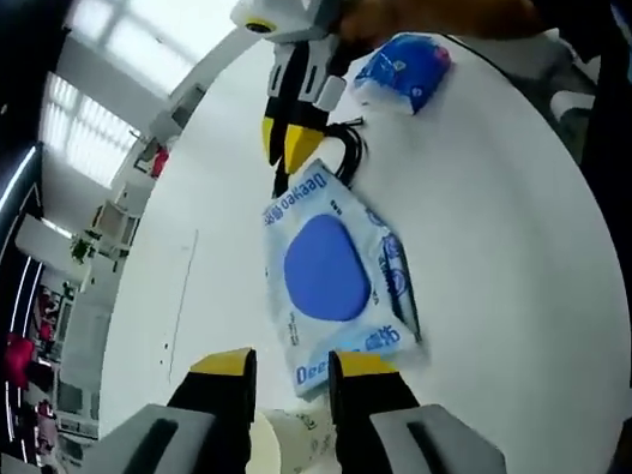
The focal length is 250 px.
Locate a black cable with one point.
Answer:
(349, 143)

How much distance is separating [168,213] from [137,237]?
298 mm

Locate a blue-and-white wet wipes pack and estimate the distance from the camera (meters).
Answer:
(333,271), 0.225 meters

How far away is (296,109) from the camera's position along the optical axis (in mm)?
197

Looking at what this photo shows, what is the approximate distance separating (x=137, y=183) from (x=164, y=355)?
10.715ft

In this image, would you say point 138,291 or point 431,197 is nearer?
point 431,197

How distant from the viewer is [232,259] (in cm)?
35.0

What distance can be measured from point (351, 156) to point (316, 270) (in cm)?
14.1

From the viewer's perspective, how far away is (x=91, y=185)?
3.28 metres

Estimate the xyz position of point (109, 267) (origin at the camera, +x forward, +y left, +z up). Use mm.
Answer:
(2287, 2436, -372)

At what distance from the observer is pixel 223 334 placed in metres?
0.29

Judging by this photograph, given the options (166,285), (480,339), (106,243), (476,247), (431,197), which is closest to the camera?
(480,339)

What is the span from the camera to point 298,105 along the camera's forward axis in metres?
0.20

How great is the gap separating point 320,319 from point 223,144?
21.26 inches

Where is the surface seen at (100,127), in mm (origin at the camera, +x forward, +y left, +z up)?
(2311, 2936, 1504)

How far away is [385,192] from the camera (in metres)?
0.25

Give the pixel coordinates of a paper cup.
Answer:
[286,457]

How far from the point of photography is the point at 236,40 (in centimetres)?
164.8

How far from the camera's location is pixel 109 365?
0.53 meters

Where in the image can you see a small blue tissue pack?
(405,67)
